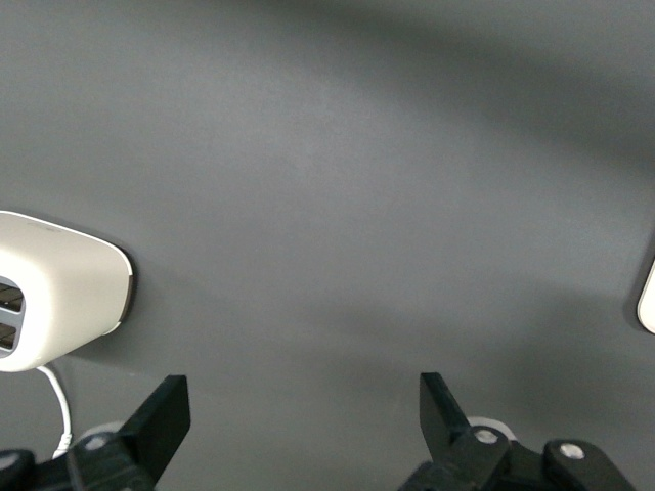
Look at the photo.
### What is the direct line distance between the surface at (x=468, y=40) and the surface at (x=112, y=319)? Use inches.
It comes to 23.2 inches.

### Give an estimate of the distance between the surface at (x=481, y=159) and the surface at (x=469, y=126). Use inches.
Approximately 1.8 inches.

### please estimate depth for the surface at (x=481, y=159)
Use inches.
The depth is 20.4 inches.

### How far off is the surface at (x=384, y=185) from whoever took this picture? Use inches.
Approximately 20.8 inches.

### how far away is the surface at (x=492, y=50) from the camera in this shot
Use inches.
Maybe 19.7 inches.

